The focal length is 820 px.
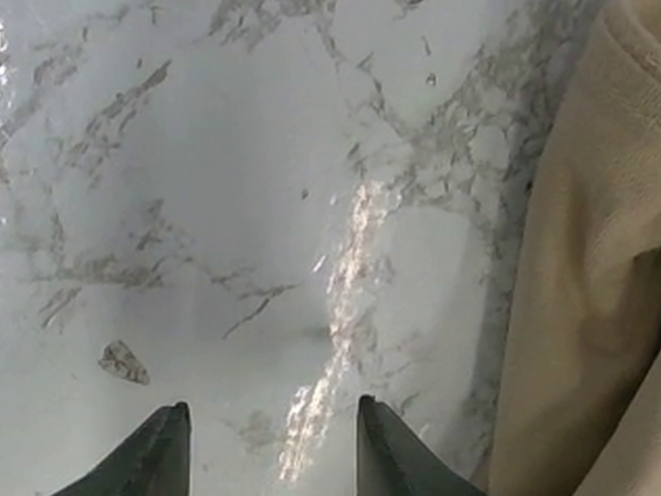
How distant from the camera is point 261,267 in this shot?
0.523ft

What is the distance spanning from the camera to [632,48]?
142 millimetres

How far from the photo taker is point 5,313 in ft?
0.50

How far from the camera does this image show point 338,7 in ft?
0.49

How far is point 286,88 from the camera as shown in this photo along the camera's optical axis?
5.98 inches

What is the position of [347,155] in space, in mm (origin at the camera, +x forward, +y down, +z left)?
(157, -17, -3)

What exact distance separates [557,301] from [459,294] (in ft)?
0.07

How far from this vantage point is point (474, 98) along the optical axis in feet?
0.52

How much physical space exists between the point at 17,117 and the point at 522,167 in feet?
0.31

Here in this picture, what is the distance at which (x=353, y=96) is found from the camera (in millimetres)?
155

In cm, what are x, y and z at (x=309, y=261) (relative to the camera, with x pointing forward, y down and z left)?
(16.1, 0.3, 0.4)

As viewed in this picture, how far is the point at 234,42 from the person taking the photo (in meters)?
0.15

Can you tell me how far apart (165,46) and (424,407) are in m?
0.09

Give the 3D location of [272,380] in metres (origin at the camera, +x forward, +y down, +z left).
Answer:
(0.166, 0.027, 0.012)

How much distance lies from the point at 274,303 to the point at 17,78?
0.206 ft

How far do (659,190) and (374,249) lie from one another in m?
0.05

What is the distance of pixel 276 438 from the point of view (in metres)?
0.17

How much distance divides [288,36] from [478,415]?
89mm
